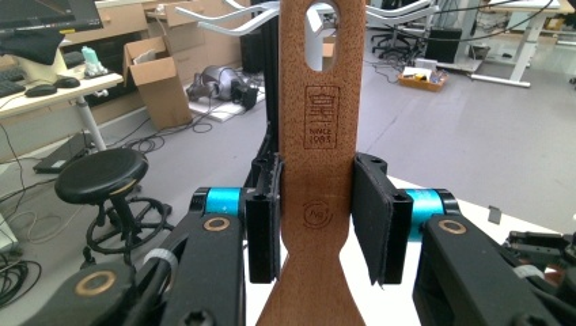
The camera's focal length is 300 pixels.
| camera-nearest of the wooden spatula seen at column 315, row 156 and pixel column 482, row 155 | The wooden spatula seen at column 315, row 156 |
